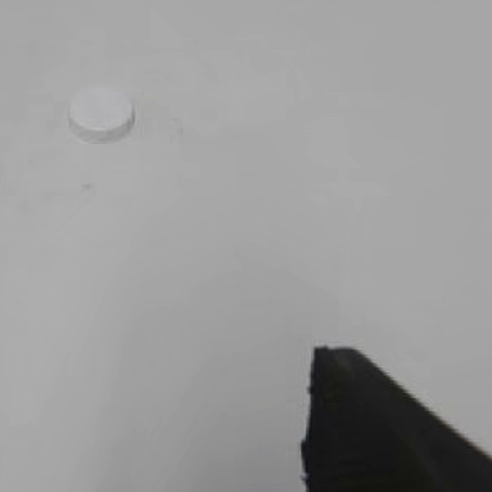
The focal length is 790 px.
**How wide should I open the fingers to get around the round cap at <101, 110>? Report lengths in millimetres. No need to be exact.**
39 mm

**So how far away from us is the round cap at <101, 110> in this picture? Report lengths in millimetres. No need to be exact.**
492 mm

